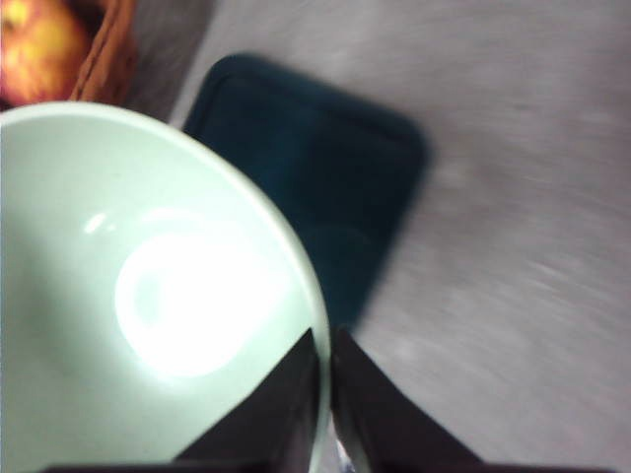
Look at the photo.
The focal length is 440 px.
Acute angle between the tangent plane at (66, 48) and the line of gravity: 23 degrees
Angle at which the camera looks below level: 78 degrees
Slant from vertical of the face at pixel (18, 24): 71 degrees
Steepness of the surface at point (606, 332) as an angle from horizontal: 0 degrees
